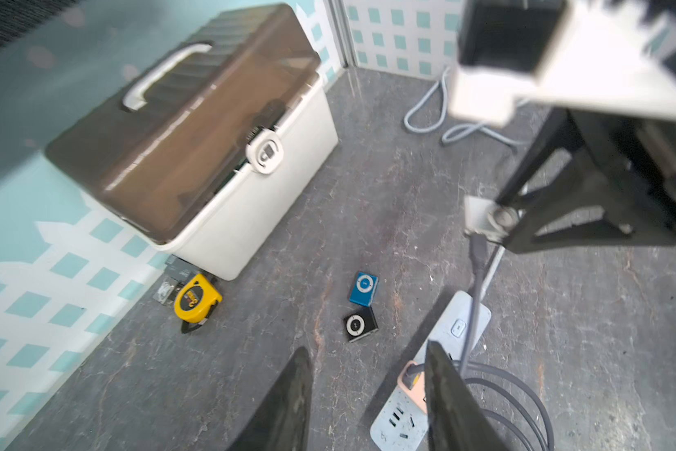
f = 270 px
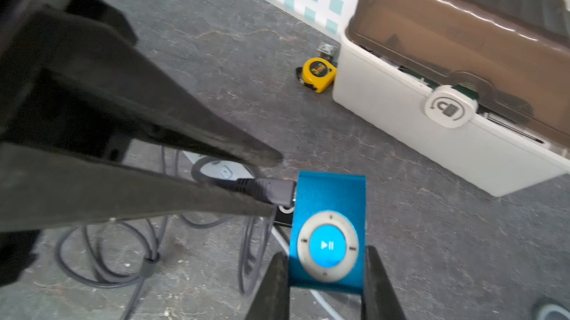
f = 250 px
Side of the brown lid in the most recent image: right.
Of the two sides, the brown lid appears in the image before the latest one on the left.
